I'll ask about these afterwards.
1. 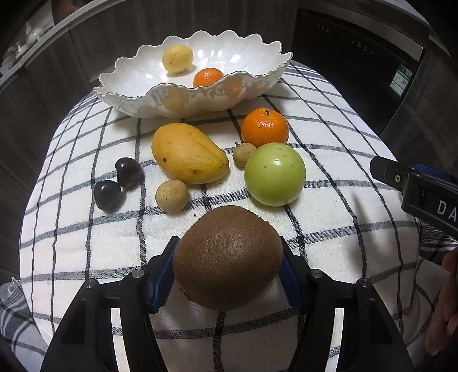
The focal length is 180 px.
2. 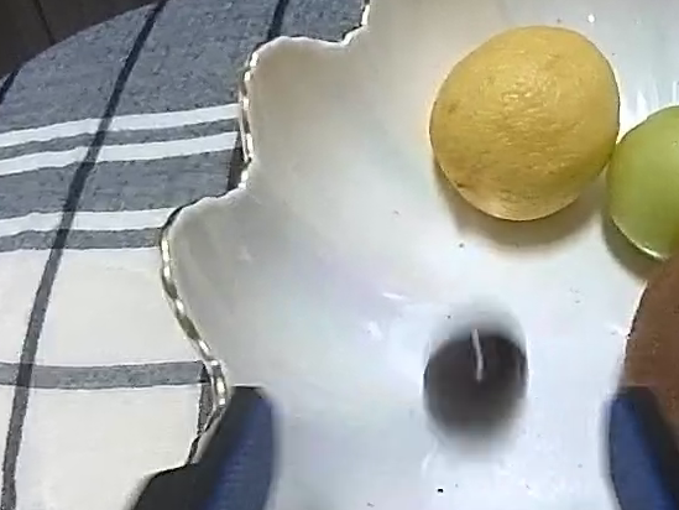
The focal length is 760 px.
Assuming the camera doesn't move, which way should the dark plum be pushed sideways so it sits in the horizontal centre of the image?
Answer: left
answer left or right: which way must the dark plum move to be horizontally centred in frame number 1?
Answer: right
